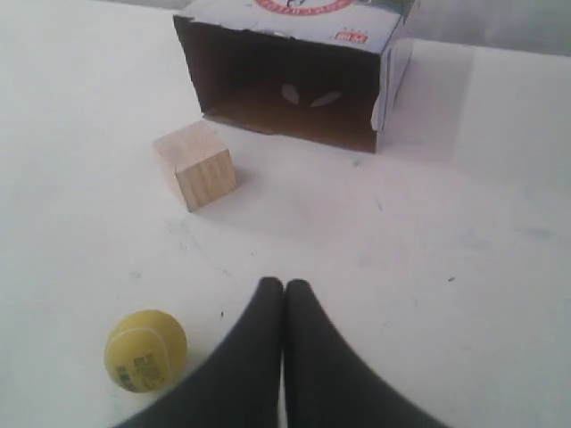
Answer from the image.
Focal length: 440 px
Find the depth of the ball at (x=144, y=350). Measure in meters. Around 0.309 meters
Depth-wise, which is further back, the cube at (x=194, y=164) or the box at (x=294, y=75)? The box
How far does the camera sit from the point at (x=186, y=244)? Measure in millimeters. Around 440 millimeters
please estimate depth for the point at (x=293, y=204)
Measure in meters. Around 0.466 meters
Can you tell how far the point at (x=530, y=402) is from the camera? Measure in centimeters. Around 32.2 centimeters
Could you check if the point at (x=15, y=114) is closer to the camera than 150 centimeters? Yes
